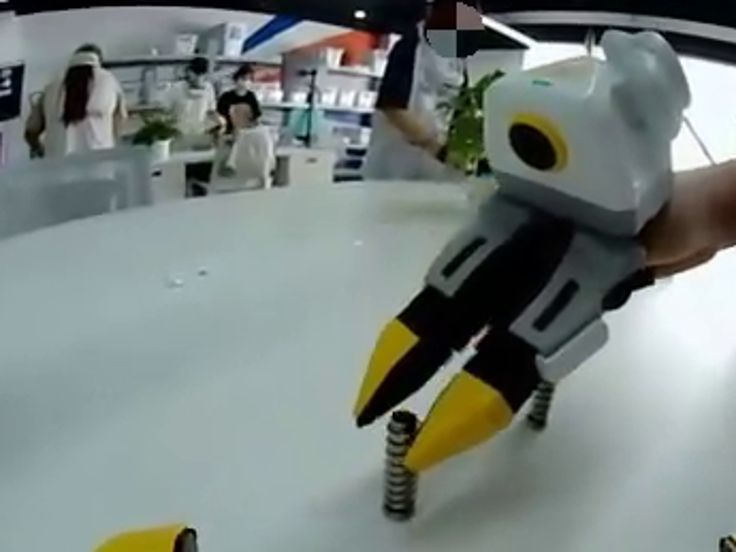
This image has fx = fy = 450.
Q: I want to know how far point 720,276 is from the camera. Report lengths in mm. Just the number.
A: 693
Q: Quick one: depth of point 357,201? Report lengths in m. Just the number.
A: 1.097
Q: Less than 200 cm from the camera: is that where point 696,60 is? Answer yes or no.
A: no
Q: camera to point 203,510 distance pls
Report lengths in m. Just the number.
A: 0.194
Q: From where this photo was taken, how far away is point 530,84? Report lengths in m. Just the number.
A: 0.155
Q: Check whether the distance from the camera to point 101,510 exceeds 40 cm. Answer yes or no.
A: no
